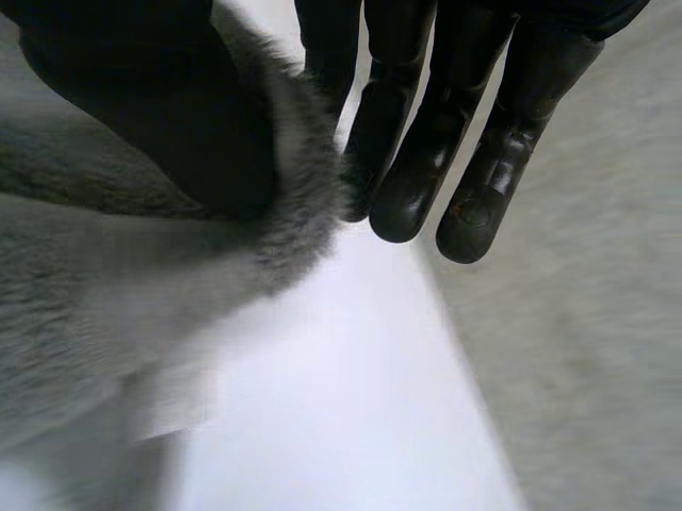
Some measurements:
The estimated depth of the surface at <609, 225> from the camera is 55.1 centimetres.
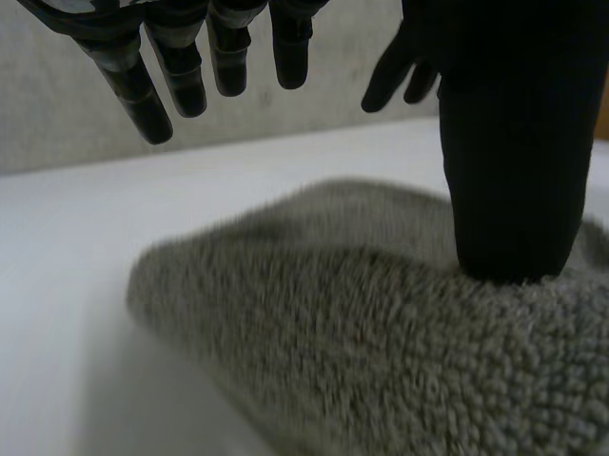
The estimated depth of the surface at <321, 104> from the camera is 73.9 centimetres.
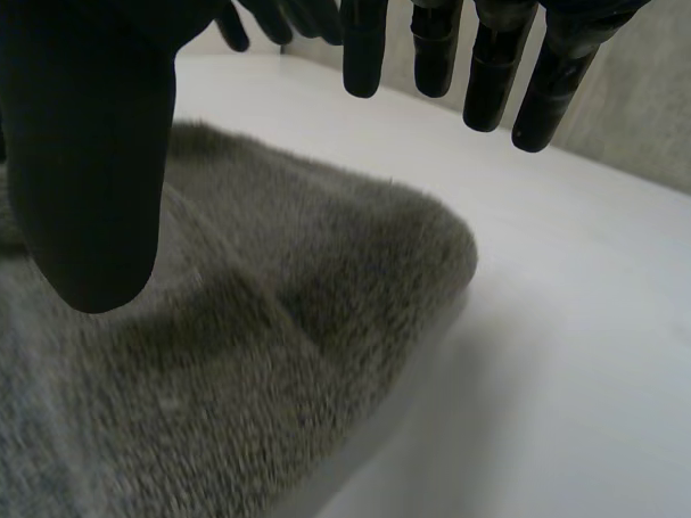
The estimated depth of the surface at <410, 79> from the camera is 74.0 centimetres.
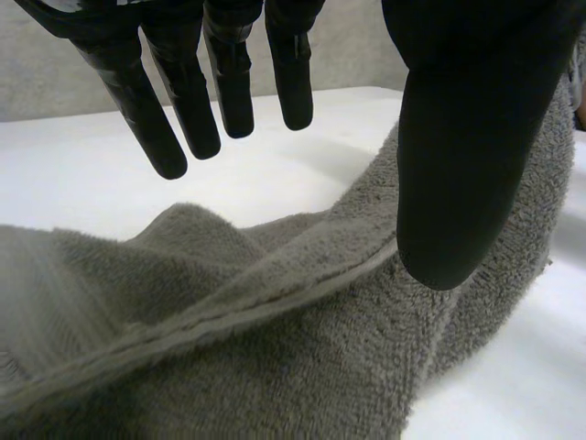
The estimated depth of the surface at <335, 107> from the camera is 76.7 centimetres.
